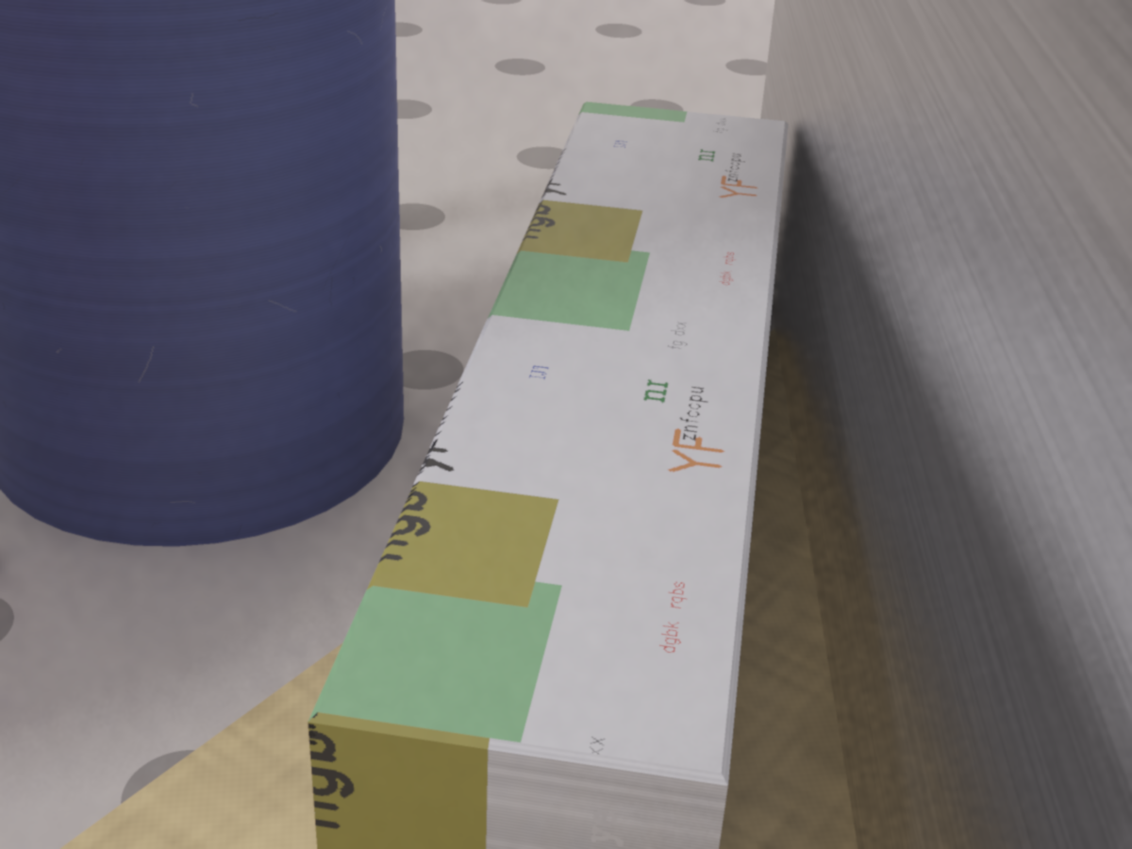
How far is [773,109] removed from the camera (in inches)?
13.11

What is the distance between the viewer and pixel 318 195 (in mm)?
215

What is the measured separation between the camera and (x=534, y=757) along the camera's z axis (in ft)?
0.474

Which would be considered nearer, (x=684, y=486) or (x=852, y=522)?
(x=684, y=486)

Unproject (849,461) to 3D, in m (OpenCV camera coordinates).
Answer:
(0.041, 0.005, 0.209)

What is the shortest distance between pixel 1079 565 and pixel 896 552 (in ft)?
0.211

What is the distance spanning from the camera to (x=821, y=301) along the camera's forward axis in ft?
0.803

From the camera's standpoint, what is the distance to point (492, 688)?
15.1 centimetres

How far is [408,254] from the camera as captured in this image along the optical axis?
32.9 centimetres

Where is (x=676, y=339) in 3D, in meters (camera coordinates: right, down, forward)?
(0.017, -0.013, 0.217)

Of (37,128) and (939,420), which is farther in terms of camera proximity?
(37,128)

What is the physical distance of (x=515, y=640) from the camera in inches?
6.21

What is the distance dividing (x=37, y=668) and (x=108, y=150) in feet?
0.248

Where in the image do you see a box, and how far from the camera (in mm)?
[577,522], 177 mm

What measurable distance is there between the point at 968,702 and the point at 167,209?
129 mm

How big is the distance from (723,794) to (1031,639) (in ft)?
0.123

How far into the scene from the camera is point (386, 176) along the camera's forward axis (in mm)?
231

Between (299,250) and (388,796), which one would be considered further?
(299,250)
